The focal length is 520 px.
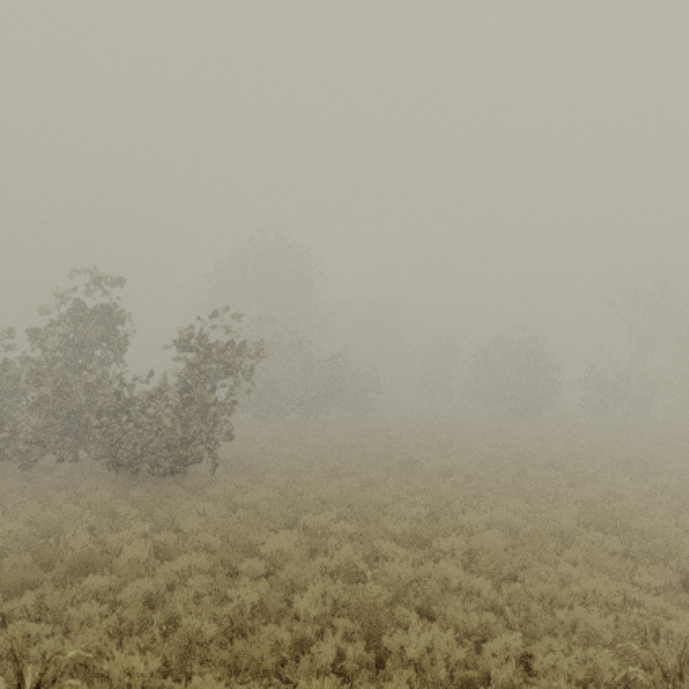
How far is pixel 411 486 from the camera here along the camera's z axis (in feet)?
49.5

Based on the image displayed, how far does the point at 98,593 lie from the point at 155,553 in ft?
5.36

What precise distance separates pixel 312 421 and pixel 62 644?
3088 cm

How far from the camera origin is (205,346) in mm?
14542

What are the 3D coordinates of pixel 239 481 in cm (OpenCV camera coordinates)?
(-341, 447, 1618)

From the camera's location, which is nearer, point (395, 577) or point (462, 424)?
point (395, 577)

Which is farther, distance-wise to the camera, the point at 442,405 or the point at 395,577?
the point at 442,405

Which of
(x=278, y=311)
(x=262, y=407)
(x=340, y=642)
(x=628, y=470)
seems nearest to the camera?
(x=340, y=642)

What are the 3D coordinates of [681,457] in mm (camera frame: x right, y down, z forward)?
(11777, 4112, 19483)

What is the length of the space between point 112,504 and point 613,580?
11069 mm

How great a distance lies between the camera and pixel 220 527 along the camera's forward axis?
10067mm

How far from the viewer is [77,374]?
53.4 feet

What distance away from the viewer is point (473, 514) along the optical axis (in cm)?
1114

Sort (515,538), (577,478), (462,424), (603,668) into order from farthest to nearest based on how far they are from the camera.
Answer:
(462,424) > (577,478) > (515,538) > (603,668)

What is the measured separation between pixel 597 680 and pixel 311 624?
3.34m

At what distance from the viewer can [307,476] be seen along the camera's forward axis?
53.2 ft

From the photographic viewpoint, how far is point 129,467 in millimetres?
15800

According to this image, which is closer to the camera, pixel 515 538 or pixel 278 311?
pixel 515 538

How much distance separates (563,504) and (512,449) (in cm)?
873

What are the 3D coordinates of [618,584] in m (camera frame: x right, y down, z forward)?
(4.11, 3.69, 8.15)

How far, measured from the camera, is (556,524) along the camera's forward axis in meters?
10.8

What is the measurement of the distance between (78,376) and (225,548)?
32.1 ft

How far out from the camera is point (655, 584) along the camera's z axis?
8296 millimetres
